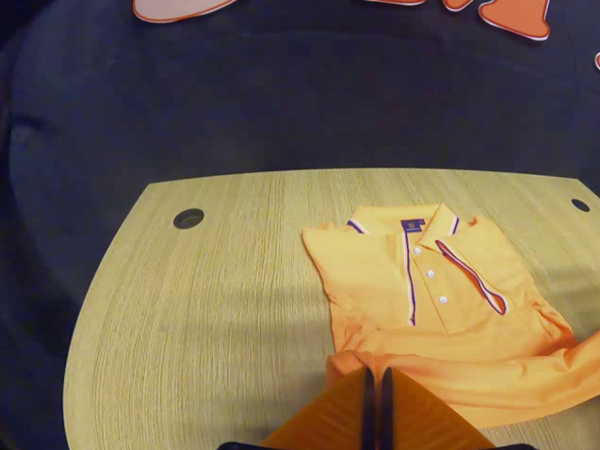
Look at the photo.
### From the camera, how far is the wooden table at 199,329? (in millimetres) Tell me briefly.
The camera sees the wooden table at 199,329 at a depth of 338 mm.

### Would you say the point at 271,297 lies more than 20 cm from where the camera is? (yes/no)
yes

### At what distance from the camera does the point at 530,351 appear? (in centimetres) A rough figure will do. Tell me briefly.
In this image, the depth of the point at 530,351 is roughly 24 cm.

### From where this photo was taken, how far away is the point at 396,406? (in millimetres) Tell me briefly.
The distance from the camera to the point at 396,406 is 95 mm.

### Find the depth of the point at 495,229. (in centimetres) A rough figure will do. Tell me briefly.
Along the camera's viewing axis, the point at 495,229 is 43 cm out.

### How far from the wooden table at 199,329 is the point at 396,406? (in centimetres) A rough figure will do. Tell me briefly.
The distance of the point at 396,406 from the wooden table at 199,329 is about 30 cm.

